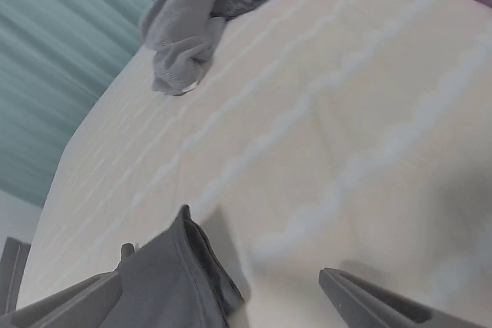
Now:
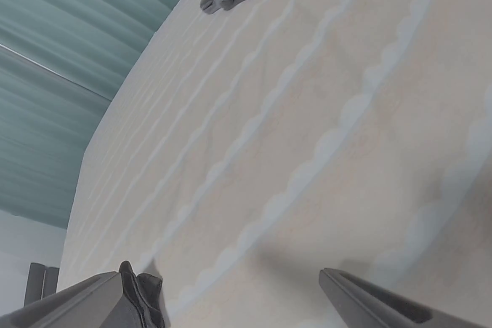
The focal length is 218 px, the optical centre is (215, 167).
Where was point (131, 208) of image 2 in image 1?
[64, 263]
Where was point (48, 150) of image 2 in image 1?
[34, 133]
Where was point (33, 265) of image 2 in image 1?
[8, 240]
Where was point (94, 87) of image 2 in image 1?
[82, 82]
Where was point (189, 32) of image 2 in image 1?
[144, 88]
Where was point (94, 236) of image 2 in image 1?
[46, 259]
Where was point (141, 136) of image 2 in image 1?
[83, 194]
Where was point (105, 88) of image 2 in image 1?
[93, 84]
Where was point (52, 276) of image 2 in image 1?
[25, 253]
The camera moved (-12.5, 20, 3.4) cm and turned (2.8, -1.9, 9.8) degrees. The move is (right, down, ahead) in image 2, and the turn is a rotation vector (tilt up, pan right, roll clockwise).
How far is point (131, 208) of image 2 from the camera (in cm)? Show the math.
Same point in image 1: (64, 263)
Lens distortion: too large to triangulate
Depth ≈ 33.9 cm
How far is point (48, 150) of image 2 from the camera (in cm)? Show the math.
Same point in image 1: (34, 133)
Lens distortion: too large to triangulate
Depth ≈ 159.2 cm
